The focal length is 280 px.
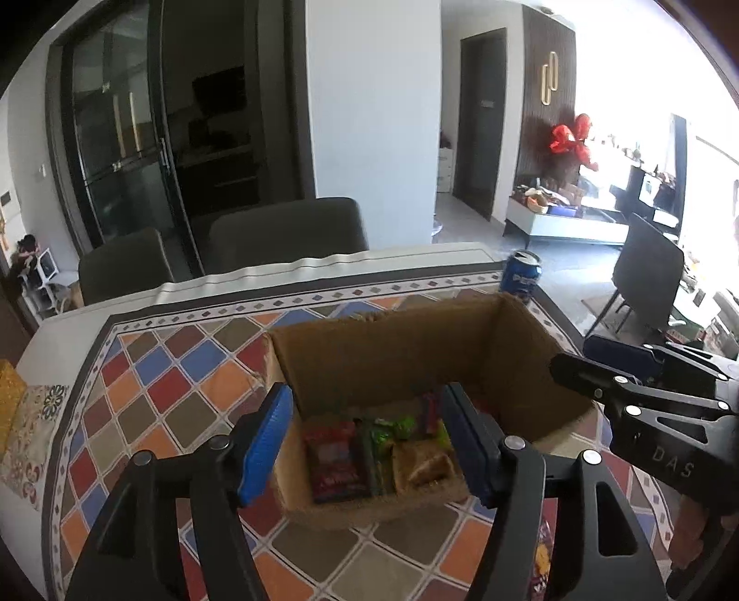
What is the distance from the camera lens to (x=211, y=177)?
2.563 m

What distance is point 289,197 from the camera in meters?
1.361

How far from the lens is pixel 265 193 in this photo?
140.9 centimetres

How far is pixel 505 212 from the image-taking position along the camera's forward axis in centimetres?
231.3

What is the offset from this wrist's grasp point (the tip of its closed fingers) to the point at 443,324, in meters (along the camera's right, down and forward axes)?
(0.073, -0.025, 0.129)

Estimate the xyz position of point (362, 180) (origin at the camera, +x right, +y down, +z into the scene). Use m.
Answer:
(-0.015, -0.622, 1.226)

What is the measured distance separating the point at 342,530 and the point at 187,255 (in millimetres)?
1607

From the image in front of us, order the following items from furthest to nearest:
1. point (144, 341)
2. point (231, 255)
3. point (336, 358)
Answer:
1. point (231, 255)
2. point (144, 341)
3. point (336, 358)

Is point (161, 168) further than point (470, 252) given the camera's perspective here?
Yes

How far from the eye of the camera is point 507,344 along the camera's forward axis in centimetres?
26.8

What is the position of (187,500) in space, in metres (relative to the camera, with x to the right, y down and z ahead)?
(-0.205, 0.214, 0.225)

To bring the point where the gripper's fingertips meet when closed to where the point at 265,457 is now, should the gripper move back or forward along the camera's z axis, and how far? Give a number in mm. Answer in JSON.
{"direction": "back", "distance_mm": 49}

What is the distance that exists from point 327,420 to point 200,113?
11.748 feet

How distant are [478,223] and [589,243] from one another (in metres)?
1.227

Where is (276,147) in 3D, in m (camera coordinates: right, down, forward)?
(-0.445, -0.828, 1.190)

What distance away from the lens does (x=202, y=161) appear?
7.944ft

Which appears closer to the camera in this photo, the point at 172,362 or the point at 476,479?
the point at 476,479

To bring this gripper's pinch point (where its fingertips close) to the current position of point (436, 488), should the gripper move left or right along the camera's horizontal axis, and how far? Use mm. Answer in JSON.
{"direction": "right", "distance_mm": 40}

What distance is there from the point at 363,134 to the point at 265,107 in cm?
53.0

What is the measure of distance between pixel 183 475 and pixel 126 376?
1.541 feet

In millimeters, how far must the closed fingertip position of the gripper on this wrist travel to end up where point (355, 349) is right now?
124

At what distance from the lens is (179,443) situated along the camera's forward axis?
0.919ft

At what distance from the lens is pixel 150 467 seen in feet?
0.187

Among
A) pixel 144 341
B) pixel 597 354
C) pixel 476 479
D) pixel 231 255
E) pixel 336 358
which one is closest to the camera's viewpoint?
pixel 476 479

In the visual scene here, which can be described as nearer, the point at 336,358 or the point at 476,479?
the point at 476,479

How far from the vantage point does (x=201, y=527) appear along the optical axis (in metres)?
0.043

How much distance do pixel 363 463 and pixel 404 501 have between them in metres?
0.116
